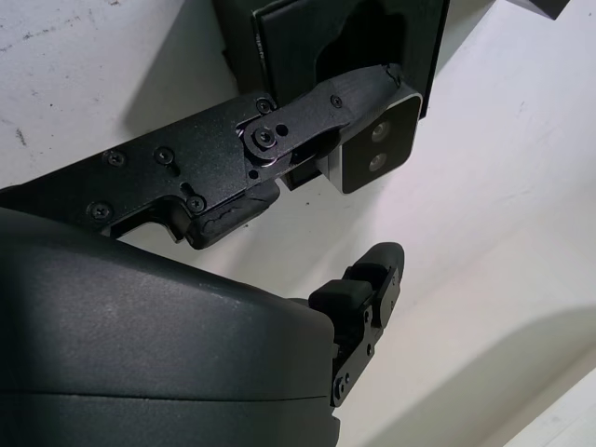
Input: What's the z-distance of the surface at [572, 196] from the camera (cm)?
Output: 75.7 centimeters
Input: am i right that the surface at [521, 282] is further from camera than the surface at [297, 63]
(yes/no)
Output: Yes
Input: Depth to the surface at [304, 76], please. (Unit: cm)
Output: 13.5 centimeters
